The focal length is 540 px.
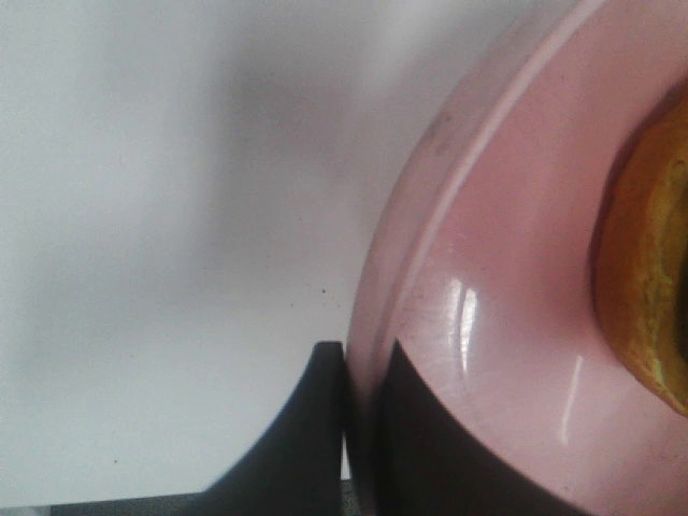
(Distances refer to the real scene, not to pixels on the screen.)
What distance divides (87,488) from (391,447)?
5.40 inches

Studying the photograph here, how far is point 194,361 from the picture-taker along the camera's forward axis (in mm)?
175

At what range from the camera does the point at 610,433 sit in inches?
6.08

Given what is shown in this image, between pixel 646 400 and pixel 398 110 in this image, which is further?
pixel 398 110

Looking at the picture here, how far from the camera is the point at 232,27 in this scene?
0.155 m

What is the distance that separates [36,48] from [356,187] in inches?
3.94

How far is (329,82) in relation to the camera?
17.2 centimetres

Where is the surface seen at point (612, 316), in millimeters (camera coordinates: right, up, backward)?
(69, -20, -140)

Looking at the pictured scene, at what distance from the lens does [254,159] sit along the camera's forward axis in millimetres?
167

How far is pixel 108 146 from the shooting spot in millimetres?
148

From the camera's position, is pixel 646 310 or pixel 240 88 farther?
pixel 240 88

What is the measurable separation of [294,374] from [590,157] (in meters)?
0.121

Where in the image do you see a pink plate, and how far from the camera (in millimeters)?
[505, 269], 132 millimeters

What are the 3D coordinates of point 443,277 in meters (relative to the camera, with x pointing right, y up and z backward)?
(0.022, -0.009, -0.122)

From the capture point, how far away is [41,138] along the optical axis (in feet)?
0.461

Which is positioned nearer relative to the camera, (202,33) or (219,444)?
(202,33)

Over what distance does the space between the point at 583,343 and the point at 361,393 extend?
0.265 feet

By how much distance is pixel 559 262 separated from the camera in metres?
0.137

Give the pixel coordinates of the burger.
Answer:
(645, 280)
